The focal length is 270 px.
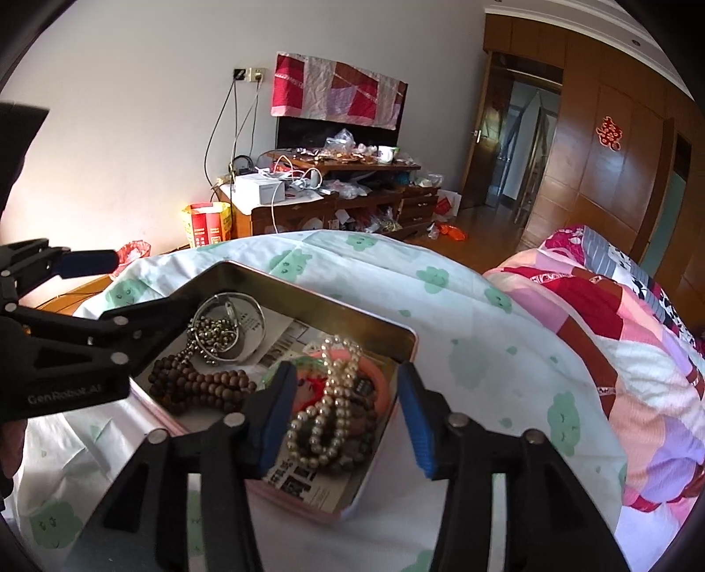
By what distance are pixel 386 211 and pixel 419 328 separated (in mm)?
1523

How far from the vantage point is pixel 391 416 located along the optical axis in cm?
15.6

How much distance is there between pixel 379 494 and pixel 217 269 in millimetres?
236

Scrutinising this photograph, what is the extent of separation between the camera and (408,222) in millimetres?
1780

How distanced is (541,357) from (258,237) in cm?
39.5

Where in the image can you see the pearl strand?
(326, 408)

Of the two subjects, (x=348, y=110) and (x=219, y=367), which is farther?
(x=348, y=110)

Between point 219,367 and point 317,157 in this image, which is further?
point 317,157

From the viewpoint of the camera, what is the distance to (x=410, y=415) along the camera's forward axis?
0.304ft

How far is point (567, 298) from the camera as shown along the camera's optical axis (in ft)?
1.655

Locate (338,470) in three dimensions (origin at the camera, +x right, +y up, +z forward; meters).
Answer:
(-0.004, -0.110, 0.149)

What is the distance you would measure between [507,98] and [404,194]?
266.8 cm

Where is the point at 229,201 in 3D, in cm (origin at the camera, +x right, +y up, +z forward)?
(-55.5, 47.6, 116.4)

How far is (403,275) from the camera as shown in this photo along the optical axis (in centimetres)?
32.9

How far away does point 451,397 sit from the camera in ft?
0.676

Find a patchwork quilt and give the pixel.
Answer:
[595,317]

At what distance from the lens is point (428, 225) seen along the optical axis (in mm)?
1988

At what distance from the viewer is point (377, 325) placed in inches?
8.44

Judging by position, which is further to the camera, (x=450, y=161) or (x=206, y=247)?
(x=450, y=161)
